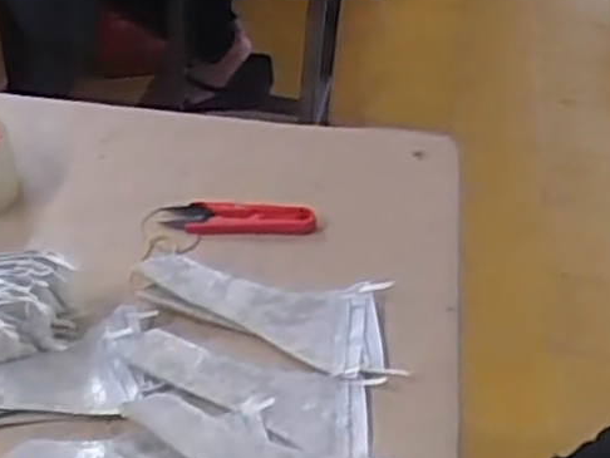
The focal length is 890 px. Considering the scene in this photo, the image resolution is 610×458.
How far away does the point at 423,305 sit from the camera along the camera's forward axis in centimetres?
61.2

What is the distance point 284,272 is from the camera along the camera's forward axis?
632 millimetres

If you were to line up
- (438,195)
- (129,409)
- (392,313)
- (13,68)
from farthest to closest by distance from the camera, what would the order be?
(13,68) → (438,195) → (392,313) → (129,409)

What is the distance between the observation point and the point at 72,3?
1.225 m

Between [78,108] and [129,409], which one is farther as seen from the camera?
[78,108]

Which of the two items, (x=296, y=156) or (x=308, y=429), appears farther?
(x=296, y=156)

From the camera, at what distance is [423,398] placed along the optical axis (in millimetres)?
563

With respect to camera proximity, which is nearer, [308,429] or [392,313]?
[308,429]

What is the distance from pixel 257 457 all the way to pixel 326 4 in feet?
3.543

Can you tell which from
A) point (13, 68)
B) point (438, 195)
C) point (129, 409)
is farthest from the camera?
point (13, 68)

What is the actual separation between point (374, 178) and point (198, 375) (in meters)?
0.226

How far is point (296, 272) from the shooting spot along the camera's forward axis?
0.630m

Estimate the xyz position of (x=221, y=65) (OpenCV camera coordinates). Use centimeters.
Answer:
(-15.8, -30.9, 168.3)

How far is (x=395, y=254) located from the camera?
645 millimetres

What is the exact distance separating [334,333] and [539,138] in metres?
1.593

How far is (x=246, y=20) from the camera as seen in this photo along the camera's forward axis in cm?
160.9

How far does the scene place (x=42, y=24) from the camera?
3.909 feet

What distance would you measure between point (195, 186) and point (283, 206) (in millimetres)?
73

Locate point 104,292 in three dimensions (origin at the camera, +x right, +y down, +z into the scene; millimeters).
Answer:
(-138, 44, 606)

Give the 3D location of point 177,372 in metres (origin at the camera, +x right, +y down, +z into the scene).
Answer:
(-0.080, 0.090, 0.560)

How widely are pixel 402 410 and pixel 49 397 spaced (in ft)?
0.703

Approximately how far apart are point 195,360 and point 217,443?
0.067 metres

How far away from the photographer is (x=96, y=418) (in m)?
0.533
